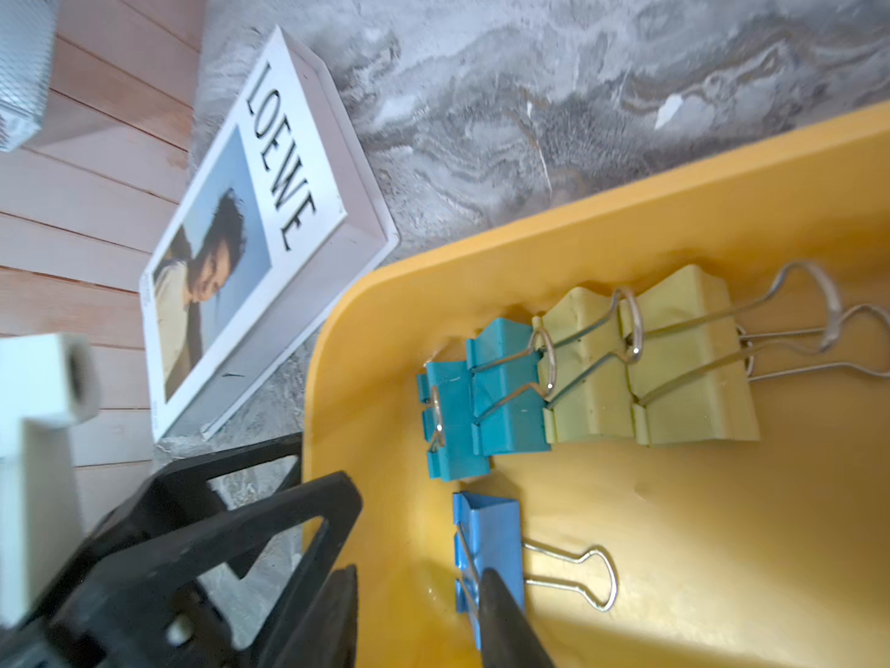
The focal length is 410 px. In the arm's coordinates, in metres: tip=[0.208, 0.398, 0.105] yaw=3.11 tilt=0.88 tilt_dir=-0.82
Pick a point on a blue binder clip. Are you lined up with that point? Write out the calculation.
Blue binder clip: pixel (488, 534)
Where the gripper would land if lowered vertically: (571, 512)
Error right in the image ≈ -0.027 m
Error up in the image ≈ -0.009 m
Image right, in the arm's axes = (cos(yaw), sin(yaw)) = (cos(3.11), sin(3.11)) = (-1.000, 0.032)
Image up, in the arm's axes = (-sin(yaw), cos(yaw)) = (-0.032, -1.000)
Move = error right · image right + error up · image up = -0.027 · (-1.000, 0.032) + (-0.009) · (-0.032, -1.000) = (0.027, 0.008) m
Goal = tip + move = (0.208, 0.398) + (0.027, 0.008) = (0.235, 0.406) m
Distance to move = √(0.027² + 0.008²) = 0.028 m
Lined up (within 0.02 m)? 0.028 ≥ 0.02, so no
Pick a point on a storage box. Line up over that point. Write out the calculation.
Storage box: pixel (745, 183)
Where the gripper would land if lowered vertically: (571, 512)
Error right in the image ≈ 0.063 m
Error up in the image ≈ 0.088 m
Image right, in the arm's axes = (cos(yaw), sin(yaw)) = (cos(3.11), sin(3.11)) = (-1.000, 0.032)
Image up, in the arm's axes = (-sin(yaw), cos(yaw)) = (-0.032, -1.000)
Move = error right · image right + error up · image up = 0.063 · (-1.000, 0.032) + 0.088 · (-0.032, -1.000) = (-0.066, -0.086) m
Goal = tip + move = (0.208, 0.398) + (-0.066, -0.086) = (0.142, 0.312) m
Distance to move = √((-0.066)² + (-0.086)²) = 0.108 m
Lined up already (within 0.02 m)? 0.108 ≥ 0.02, so no
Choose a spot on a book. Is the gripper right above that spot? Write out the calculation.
Book: pixel (247, 246)
Where the gripper would land if lowered vertically: (571, 512)
Error right in the image ≈ -0.195 m
Error up in the image ≈ 0.137 m
Image right, in the arm's axes = (cos(yaw), sin(yaw)) = (cos(3.11), sin(3.11)) = (-1.000, 0.032)
Image up, in the arm's axes = (-sin(yaw), cos(yaw)) = (-0.032, -1.000)
Move = error right · image right + error up · image up = -0.195 · (-1.000, 0.032) + 0.137 · (-0.032, -1.000) = (0.191, -0.143) m
Goal = tip + move = (0.208, 0.398) + (0.191, -0.143) = (0.399, 0.255) m
Distance to move = √(0.191² + (-0.143)²) = 0.239 m
Lined up (within 0.02 m)? 0.239 ≥ 0.02, so no
